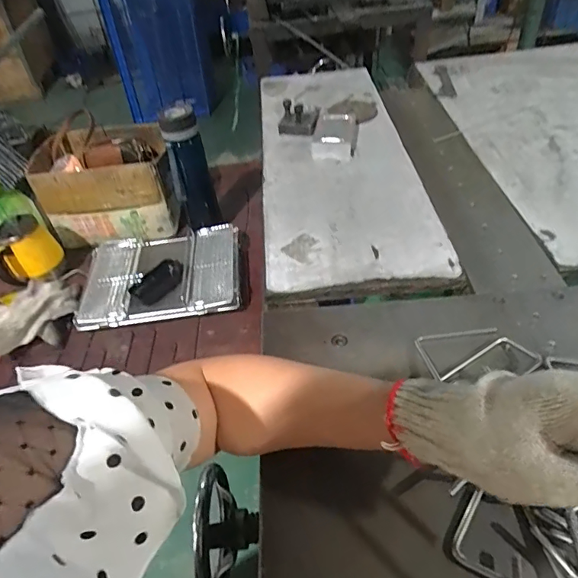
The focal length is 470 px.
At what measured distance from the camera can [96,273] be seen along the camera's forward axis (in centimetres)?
98.6

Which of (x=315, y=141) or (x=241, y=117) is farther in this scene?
(x=241, y=117)

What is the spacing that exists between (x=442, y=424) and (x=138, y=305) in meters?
0.720

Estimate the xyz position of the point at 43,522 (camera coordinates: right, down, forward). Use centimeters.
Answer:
(-11.4, 10.9, 21.9)

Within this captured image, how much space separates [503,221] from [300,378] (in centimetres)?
40.8

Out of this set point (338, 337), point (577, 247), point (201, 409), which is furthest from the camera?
point (577, 247)

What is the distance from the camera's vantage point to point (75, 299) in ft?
2.964

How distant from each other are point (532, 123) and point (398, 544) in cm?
74.7

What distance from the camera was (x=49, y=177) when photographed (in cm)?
98.3

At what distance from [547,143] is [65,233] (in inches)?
39.62

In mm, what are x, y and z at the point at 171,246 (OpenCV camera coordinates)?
(-260, -94, 1040)

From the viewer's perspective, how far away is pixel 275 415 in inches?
14.37

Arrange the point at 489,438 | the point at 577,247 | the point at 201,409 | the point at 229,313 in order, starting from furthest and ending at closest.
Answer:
the point at 229,313 → the point at 577,247 → the point at 201,409 → the point at 489,438

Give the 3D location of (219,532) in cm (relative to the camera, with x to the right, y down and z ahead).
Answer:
(-7.5, 26.2, 50.4)

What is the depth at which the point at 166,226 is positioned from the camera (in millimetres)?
1081

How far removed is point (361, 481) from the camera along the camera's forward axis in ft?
1.243

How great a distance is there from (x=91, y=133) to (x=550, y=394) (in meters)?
1.103

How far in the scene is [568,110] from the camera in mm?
844

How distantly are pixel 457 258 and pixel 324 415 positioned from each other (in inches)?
12.58

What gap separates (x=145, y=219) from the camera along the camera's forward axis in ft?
3.471

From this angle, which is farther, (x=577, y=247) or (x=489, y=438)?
(x=577, y=247)

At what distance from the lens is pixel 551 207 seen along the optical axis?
63.8 centimetres
